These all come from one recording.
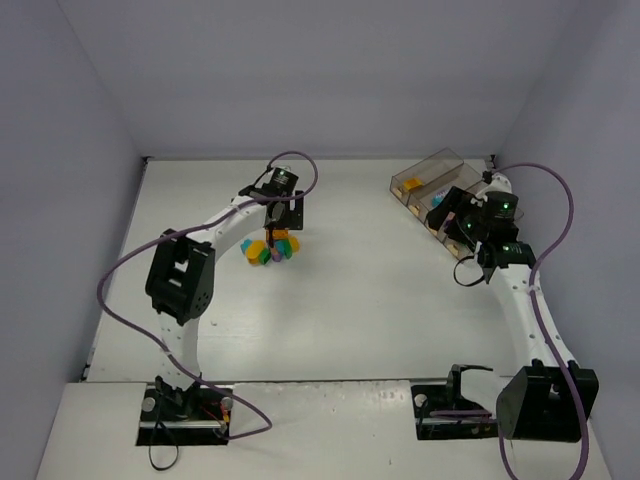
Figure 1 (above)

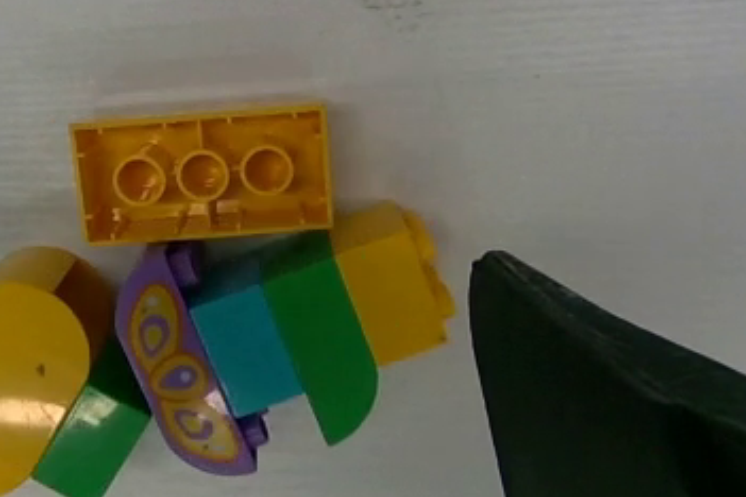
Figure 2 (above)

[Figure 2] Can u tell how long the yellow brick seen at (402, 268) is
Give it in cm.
4.0 cm
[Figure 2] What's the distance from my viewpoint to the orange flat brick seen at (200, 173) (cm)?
21.1 cm
